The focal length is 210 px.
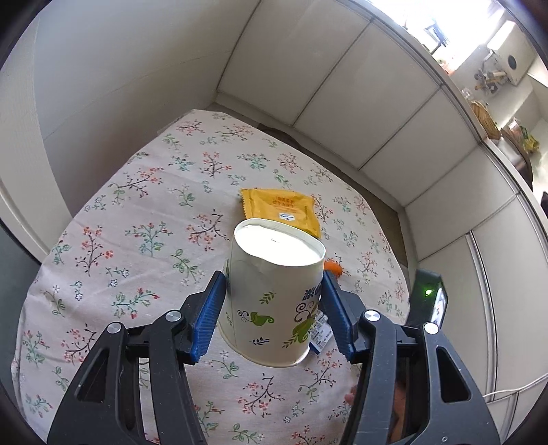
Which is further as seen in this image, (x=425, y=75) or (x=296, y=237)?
(x=425, y=75)

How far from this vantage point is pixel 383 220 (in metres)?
1.018

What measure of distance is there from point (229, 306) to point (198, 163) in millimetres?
252

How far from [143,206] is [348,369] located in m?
0.357

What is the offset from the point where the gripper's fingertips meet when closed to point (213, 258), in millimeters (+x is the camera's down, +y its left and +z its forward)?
(7, 72, 112)

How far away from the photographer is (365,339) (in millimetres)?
65

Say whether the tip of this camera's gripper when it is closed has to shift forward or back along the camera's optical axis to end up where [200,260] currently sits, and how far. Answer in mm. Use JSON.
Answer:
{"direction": "forward", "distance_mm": 104}

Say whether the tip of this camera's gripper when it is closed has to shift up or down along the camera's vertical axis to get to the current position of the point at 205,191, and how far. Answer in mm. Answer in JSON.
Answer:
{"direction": "up", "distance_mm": 80}

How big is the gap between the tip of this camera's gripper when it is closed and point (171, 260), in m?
0.145

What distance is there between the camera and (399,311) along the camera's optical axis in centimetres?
35.2

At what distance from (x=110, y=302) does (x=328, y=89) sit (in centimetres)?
92.9

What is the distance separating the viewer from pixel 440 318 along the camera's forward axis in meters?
0.152

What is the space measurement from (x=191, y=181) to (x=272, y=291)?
9.09 inches

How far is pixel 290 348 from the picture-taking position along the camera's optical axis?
0.107 m

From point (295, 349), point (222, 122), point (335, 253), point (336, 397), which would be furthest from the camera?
point (222, 122)

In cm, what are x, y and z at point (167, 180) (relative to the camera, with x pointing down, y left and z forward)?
(-5.9, 14.6, 25.9)

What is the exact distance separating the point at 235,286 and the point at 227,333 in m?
0.038

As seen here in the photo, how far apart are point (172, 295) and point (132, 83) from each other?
16.65 inches

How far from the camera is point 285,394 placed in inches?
7.44

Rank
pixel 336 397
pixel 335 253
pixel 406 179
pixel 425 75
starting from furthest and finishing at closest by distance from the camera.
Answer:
pixel 406 179 > pixel 425 75 > pixel 335 253 > pixel 336 397

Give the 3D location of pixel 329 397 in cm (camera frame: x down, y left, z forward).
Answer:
(23.3, -7.5, 20.5)

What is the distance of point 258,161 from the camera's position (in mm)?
358

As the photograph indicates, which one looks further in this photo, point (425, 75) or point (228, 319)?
point (425, 75)

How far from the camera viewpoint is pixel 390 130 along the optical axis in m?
0.779

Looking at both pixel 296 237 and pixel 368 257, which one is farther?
pixel 368 257

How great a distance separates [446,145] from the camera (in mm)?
728

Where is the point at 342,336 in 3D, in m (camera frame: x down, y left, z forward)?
(0.045, -0.027, 0.073)
